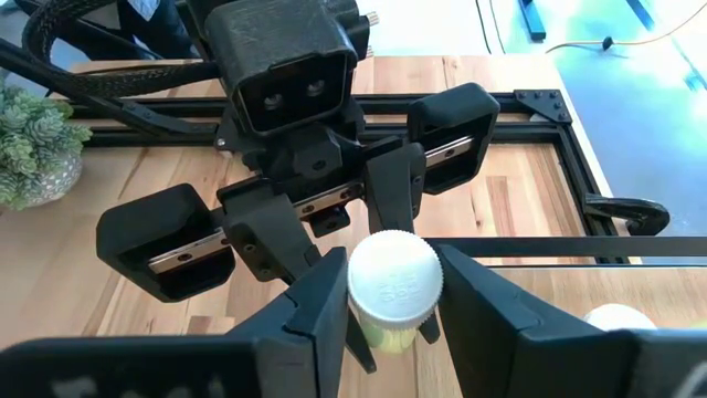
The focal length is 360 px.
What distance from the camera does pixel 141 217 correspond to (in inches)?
5.58

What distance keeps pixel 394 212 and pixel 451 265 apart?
0.230 ft

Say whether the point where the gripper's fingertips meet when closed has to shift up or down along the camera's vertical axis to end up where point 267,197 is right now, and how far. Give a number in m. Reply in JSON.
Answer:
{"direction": "up", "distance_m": 0.019}

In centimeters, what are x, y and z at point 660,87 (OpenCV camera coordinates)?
(150.3, -56.2, 178.2)

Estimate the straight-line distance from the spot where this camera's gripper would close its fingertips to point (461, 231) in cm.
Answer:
29.8

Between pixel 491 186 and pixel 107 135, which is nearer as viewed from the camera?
pixel 491 186

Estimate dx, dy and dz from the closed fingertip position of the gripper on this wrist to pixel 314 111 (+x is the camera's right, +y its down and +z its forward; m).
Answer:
(-0.030, -0.056, 0.042)

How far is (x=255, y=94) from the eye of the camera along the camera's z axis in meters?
0.13

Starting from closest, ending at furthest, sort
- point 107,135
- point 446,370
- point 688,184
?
point 446,370
point 107,135
point 688,184

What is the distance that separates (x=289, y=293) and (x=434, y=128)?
12.5cm

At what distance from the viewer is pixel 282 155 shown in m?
0.16

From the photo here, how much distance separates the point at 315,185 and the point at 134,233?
0.08 metres

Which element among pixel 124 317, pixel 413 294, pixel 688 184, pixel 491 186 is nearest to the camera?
pixel 413 294

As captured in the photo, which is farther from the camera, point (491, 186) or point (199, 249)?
point (491, 186)

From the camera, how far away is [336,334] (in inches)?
3.11

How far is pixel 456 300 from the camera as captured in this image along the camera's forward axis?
8.3 centimetres

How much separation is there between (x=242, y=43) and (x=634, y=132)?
2.00 meters

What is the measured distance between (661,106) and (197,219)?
2.22 m

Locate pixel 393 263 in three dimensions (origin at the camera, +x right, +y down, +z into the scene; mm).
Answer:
(9, 17, 95)

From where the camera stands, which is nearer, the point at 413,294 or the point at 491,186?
the point at 413,294

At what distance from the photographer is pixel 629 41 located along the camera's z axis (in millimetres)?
1988

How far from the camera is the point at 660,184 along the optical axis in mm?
1460

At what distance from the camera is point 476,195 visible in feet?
1.36

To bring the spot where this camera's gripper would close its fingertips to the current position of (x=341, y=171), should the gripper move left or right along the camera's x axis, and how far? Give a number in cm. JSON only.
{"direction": "left", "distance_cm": 2.0}

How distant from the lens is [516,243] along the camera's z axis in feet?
0.58

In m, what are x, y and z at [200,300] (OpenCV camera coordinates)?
(-0.162, 0.101, 0.357)

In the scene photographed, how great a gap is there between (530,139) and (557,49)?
6.326 feet
